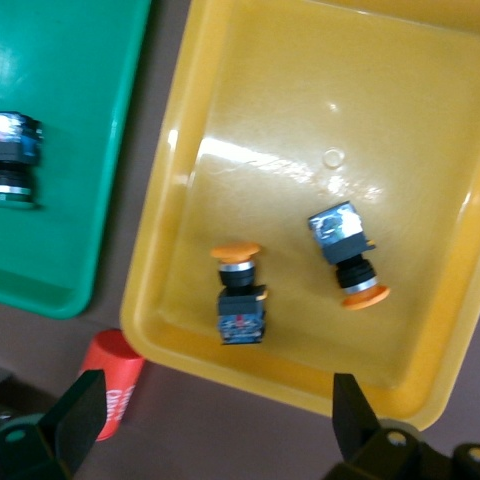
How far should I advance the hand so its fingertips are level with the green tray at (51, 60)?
19.0 cm ahead.
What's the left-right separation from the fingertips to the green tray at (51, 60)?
It comes to 15.6 cm to the left.
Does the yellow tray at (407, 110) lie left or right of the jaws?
Pretty sure it's right.
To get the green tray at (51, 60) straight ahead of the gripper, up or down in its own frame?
To aim directly at the green tray at (51, 60), the end effector must shift, in its own frame, up.
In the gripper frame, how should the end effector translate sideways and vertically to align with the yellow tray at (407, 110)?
It's 13.5 cm to the right and 14.5 cm up.
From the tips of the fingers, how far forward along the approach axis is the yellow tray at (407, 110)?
About 15.0 cm along the axis.
